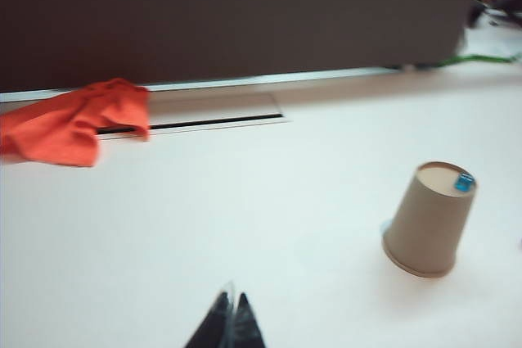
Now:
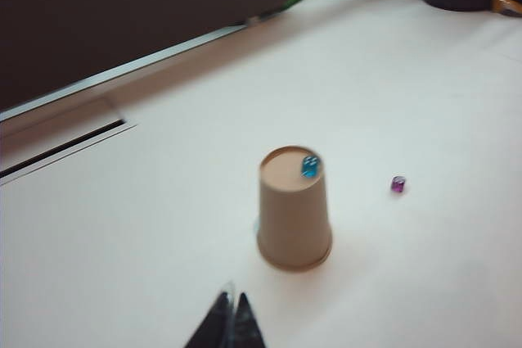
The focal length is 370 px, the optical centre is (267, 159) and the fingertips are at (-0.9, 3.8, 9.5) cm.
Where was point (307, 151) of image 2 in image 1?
[463, 171]
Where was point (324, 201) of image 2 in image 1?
[464, 220]
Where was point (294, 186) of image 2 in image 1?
[446, 192]
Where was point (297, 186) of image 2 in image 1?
[449, 192]
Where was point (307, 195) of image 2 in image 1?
[455, 204]
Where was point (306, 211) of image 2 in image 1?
[447, 219]
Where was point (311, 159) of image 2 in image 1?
[467, 176]
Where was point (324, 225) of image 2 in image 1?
[455, 244]
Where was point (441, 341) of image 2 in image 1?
out of view
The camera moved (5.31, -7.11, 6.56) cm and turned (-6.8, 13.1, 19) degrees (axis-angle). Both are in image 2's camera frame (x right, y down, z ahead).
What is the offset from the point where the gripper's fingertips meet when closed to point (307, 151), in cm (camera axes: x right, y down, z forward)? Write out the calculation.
Same point in image 1: (463, 171)
Lens distortion: small
Without the rotation = (463, 171) rotated by (6.8, -13.1, -19) degrees = (355, 82)
Disparity in y = 82 - 151 = -69 px
Pixels from centre = 82 - 159 = -77 px
Depth = (focal length * move down - pixels from centre * move ahead) / disparity = (370 * (-7.11) - (-77) * 6.56) / (-69) = (-2630.7 - (-505.12)) / (-69) = -2125.58 / (-69) = 30.8 cm
Right of the camera = (x - centre x) * depth / focal length = (307 - 267) * 30.8 / 370 = 3.3 cm
Down from the camera = (y - centre y) * depth / focal length = (151 - 159) * 30.8 / 370 = -0.7 cm
Offset = (right, down, depth) - fingertips = (3.3, -0.7, 30.8) - (-0.9, 3.8, 9.5) = (4.2, -4.5, 21.3) cm
Would closing now pinch that exact spot? no
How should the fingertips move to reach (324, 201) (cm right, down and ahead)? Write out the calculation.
Same point in image 1: (464, 220)
Lens distortion: small
Without the rotation = (464, 220) rotated by (6.8, -13.1, -19) degrees = (368, 125)
Disparity in y = 125 - 201 = -76 px
Pixels from centre = 125 - 159 = -34 px
Depth = (focal length * move down - pixels from centre * move ahead) / disparity = (370 * (-7.11) - (-34) * 6.56) / (-76) = (-2630.7 - (-223.04)) / (-76) = -2407.66 / (-76) = 31.7 cm
Right of the camera = (x - centre x) * depth / focal length = (324 - 267) * 31.7 / 370 = 4.9 cm
Down from the camera = (y - centre y) * depth / focal length = (201 - 159) * 31.7 / 370 = 3.6 cm
Offset = (right, down, depth) - fingertips = (4.9, 3.6, 31.7) - (-0.9, 3.8, 9.5) = (5.8, -0.2, 22.2) cm
Would closing now pinch that exact spot? no
